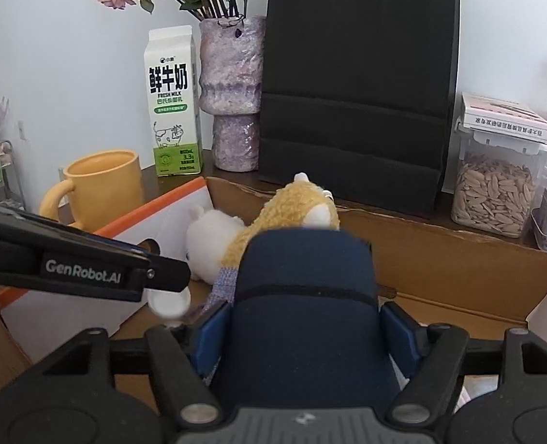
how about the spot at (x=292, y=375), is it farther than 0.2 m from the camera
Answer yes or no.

No

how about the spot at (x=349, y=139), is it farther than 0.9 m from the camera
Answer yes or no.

No

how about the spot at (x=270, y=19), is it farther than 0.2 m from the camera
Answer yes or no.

Yes

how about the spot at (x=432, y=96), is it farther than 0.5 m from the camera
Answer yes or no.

No

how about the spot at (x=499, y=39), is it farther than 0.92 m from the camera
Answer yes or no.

No

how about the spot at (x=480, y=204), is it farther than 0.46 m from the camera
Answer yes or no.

No

